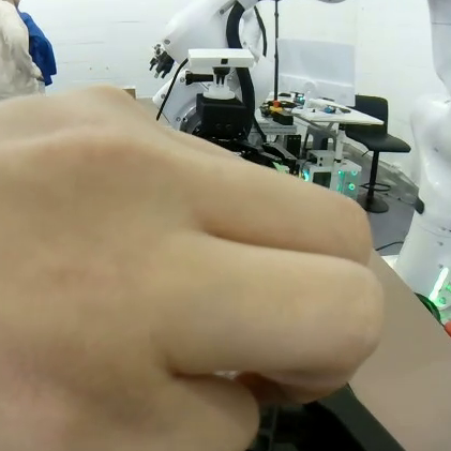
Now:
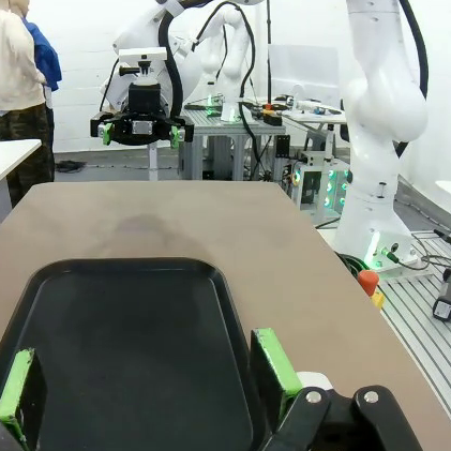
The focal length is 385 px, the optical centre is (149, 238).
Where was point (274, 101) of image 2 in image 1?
[280, 97]
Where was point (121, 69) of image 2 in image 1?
[188, 75]
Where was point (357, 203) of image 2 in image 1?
[427, 236]
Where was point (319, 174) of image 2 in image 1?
[329, 174]
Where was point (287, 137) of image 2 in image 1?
[298, 137]
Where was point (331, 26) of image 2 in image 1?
[334, 19]
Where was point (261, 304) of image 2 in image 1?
[379, 392]
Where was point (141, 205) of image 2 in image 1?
hidden
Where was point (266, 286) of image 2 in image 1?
[376, 364]
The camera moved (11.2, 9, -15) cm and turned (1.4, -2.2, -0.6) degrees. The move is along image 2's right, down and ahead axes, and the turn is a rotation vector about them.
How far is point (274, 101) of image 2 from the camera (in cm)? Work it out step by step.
Match in image 1: (280, 97)
Lens distortion: too large to triangulate
Estimated depth ≈ 248.5 cm
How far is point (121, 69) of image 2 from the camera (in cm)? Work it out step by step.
Match in image 1: (188, 75)
Lens distortion: too large to triangulate
Estimated depth ≈ 59.3 cm
